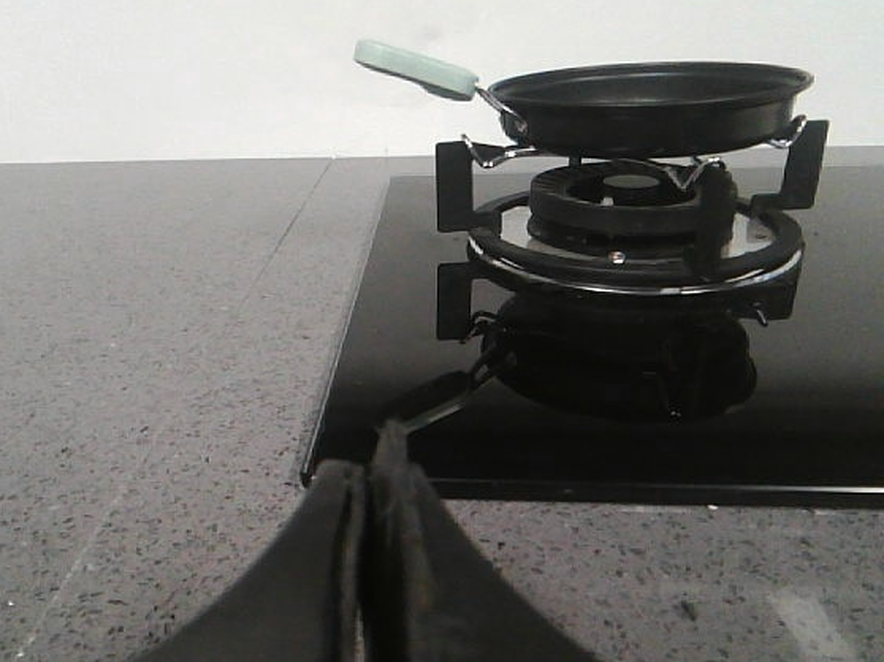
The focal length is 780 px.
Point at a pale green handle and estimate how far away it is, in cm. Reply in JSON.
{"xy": [449, 81], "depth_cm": 38.6}
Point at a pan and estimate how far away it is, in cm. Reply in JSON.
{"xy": [621, 122], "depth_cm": 35.0}
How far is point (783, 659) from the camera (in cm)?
18.3
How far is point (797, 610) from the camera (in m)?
0.197
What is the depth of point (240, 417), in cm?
29.8
